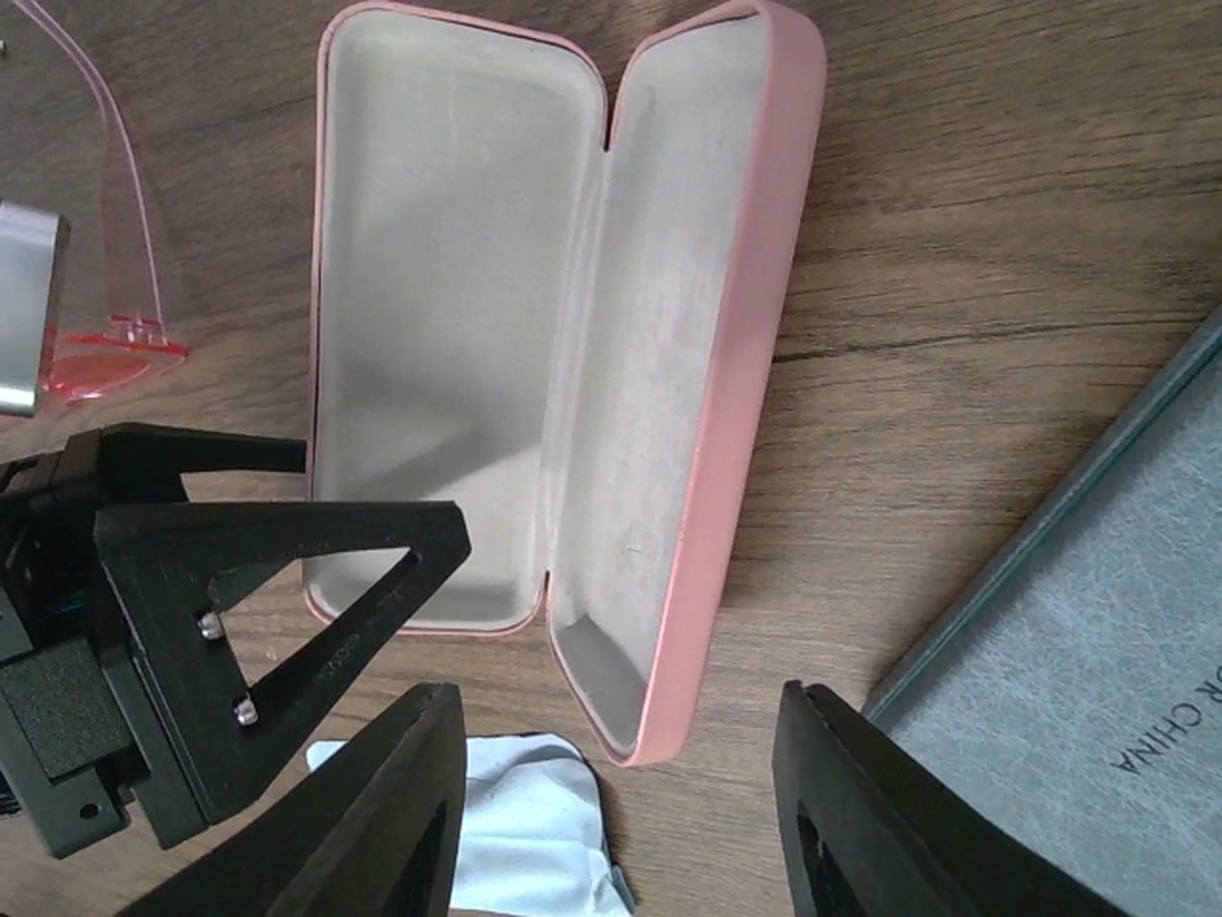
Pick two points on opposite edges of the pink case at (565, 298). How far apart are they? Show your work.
Physical size ≈ 16.3 cm
Opposite edges: (556, 660), (572, 47)
Size in the image = √((572 - 556)² + (660 - 47)²) = 613 px
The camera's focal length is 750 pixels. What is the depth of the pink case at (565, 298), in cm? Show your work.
Depth = focal length × physical size / size in the image = 750 × 16.3 / 613 = 19.9 cm
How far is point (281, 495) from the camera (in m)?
0.28
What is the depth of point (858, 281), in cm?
17.9
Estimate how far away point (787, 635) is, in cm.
20.4
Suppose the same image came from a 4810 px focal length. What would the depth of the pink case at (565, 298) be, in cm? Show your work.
Depth = focal length × physical size / size in the image = 4810 × 16.3 / 613 = 127.9 cm
